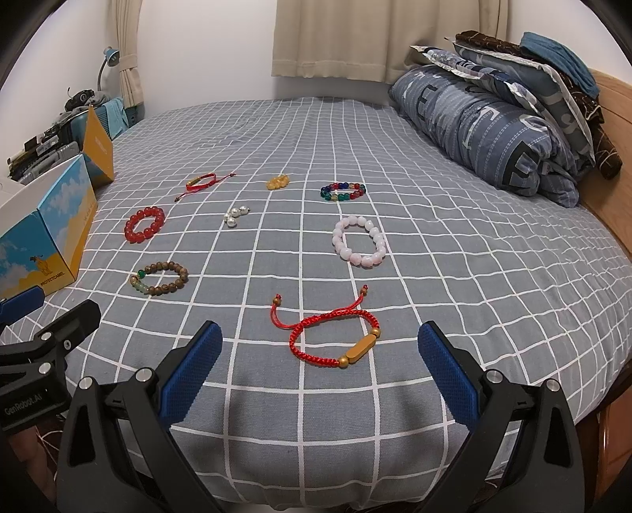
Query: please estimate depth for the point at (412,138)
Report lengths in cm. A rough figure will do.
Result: 79 cm.
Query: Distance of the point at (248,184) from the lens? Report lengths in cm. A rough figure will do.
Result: 38 cm.
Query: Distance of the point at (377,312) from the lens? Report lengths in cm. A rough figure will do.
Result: 20 cm.
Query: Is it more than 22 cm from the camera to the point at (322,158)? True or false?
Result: True.
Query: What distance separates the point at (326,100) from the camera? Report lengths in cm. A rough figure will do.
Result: 100 cm.
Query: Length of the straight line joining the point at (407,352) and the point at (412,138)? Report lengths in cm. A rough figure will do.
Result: 86 cm.
